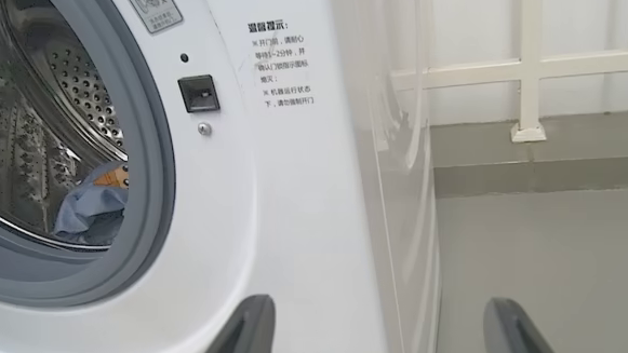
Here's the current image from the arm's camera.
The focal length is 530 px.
Who's farther from the camera here, the surface at (34, 273) or the surface at (238, 225)?
the surface at (34, 273)
Compute the depth of the surface at (454, 239) in camera coordinates. A rough figure will do.
38 in
camera to the surface at (41, 42) longer than camera to the surface at (148, 174)? (yes/no)
yes
Which of the surface at (210, 279) and the surface at (199, 23) is at the greater distance from the camera?
the surface at (210, 279)
Calculate the distance from the surface at (454, 239) to the surface at (210, 279). A rough figure will do.
26 in
how far is it the surface at (199, 23) to the surface at (34, 273)
A rough figure will do.
11 in
